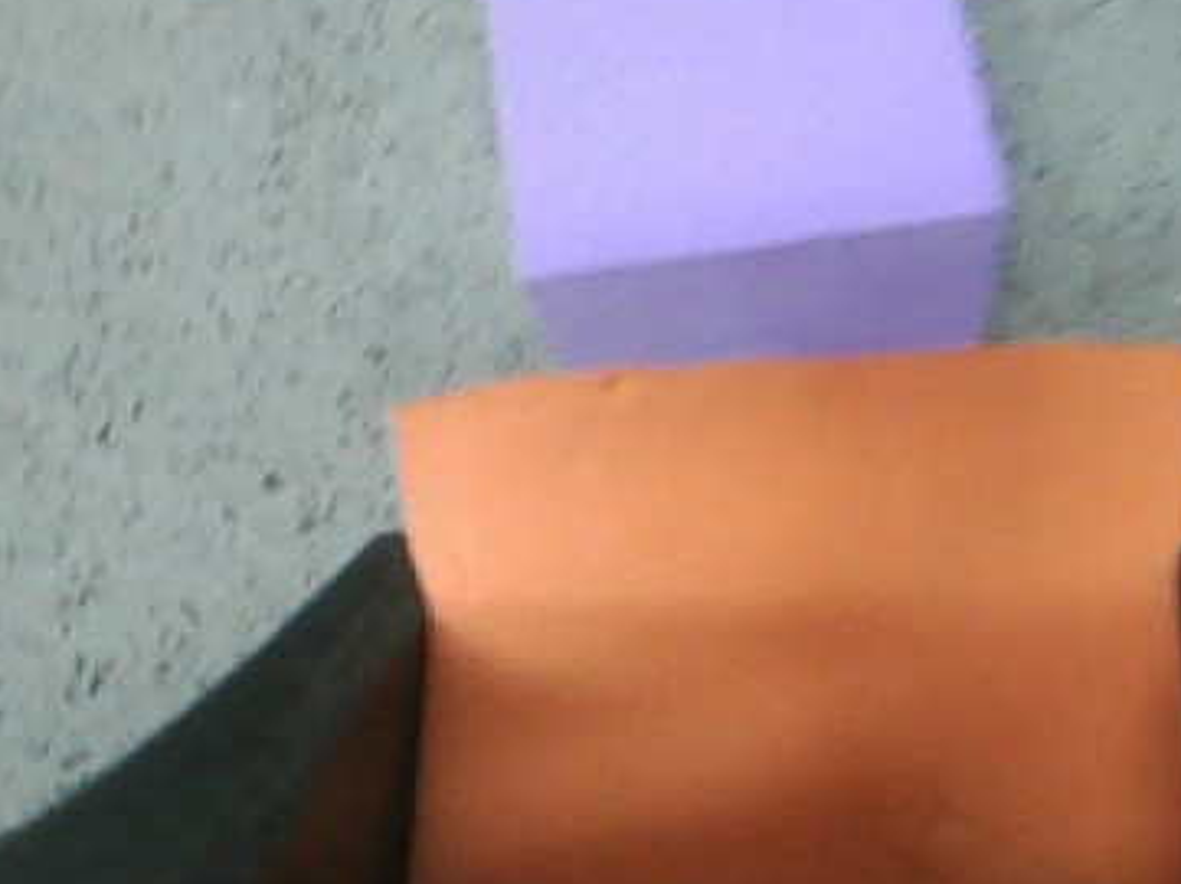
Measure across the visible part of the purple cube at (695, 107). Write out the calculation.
Real size ≈ 5.9 cm
Edges: (501, 133), (975, 72)
Size in pixels = √((975 − 501)² + (133 − 72)²) = 478 px
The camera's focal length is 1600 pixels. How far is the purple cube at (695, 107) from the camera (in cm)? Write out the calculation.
Depth = focal length × real size / size in pixels = 1600 × 5.9 / 478 = 19.7 cm
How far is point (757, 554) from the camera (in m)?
0.108
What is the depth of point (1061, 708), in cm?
10.8
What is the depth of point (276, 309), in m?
0.256
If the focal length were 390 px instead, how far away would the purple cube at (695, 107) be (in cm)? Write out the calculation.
Depth = focal length × real size / size in pixels = 390 × 5.9 / 478 = 4.8 cm
